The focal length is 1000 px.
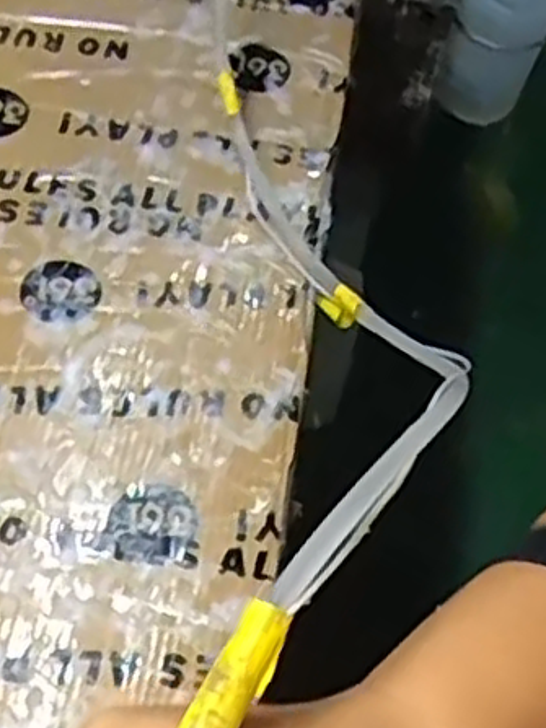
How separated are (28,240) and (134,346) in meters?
0.07

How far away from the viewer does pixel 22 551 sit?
1.257 ft

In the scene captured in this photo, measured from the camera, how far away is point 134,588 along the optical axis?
1.242ft

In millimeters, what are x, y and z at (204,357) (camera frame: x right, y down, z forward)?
(-29, -2, 433)

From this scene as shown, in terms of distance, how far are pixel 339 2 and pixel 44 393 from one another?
289mm

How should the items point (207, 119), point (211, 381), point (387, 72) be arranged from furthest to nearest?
point (387, 72), point (207, 119), point (211, 381)

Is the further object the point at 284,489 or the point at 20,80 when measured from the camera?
the point at 20,80

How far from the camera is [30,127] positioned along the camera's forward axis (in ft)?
1.64

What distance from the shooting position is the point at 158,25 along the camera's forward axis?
0.55 metres

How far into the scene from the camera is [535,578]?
28.7cm

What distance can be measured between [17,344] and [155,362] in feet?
0.19

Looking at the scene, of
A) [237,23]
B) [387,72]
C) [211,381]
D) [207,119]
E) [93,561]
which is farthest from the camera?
[387,72]

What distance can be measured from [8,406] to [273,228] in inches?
5.69

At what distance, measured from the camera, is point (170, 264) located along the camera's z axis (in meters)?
0.46

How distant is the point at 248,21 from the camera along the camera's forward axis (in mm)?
561

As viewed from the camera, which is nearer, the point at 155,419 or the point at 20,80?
the point at 155,419

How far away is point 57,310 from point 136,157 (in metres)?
0.10

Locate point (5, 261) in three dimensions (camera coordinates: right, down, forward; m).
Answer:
(-0.117, -0.044, 0.455)

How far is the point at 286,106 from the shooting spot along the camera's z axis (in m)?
0.52

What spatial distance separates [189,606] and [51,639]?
52 millimetres

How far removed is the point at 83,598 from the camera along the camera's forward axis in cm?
37.5

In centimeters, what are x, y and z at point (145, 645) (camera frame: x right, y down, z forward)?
(-4.7, 10.5, 36.6)
